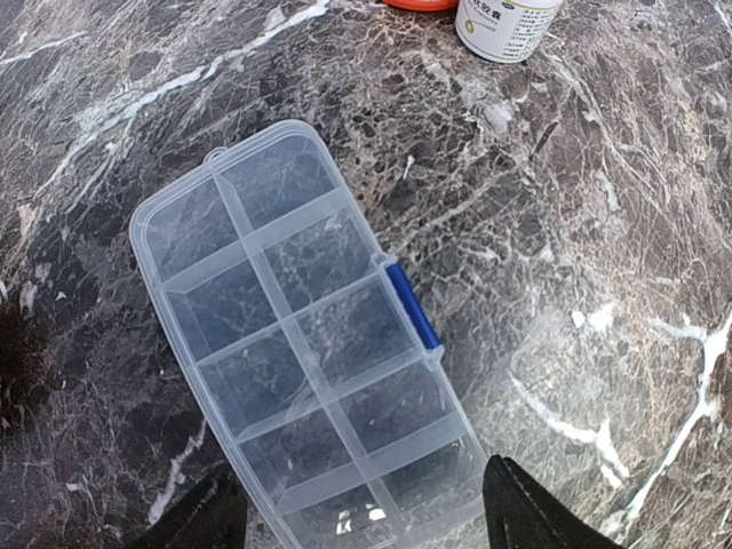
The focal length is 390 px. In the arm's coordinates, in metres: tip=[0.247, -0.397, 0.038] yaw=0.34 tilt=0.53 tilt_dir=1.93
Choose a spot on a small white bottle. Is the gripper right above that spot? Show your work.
Small white bottle: pixel (504, 31)
Spot straight below the gripper: (366, 452)
Gap right in the image ~ 0.049 m
Gap up in the image ~ 0.136 m
Image right, in the arm's axes = (cos(yaw), sin(yaw)) = (cos(0.34), sin(0.34)) = (0.943, 0.333)
Image up, in the arm's axes = (-sin(yaw), cos(yaw)) = (-0.333, 0.943)
Move = gap right * image right + gap up * image up = 0.049 * (0.943, 0.333) + 0.136 * (-0.333, 0.943) = (0.001, 0.145) m
New position = tip + move = (0.247, -0.397) + (0.001, 0.145) = (0.248, -0.252) m
Distance to move = sqrt(0.001**2 + 0.145**2) = 0.145 m
Lined up (within 0.02 m)? 0.145 >= 0.02, so no
